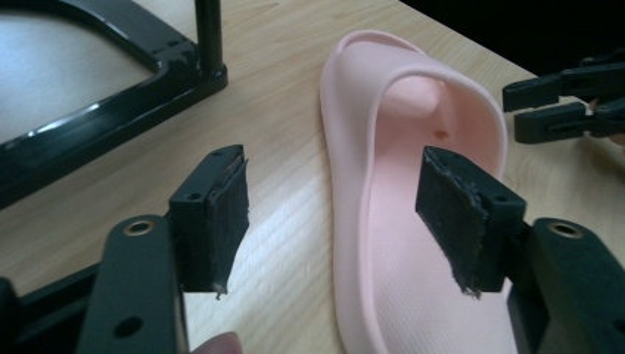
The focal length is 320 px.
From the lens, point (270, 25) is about 310 mm away.
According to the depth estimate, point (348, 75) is 207 mm from the camera.
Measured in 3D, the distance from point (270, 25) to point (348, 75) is 147 mm.
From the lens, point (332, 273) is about 175 mm away.
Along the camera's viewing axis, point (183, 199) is 74 mm out.
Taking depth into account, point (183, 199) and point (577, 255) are 83 mm apart.
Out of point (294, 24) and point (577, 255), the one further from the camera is point (294, 24).
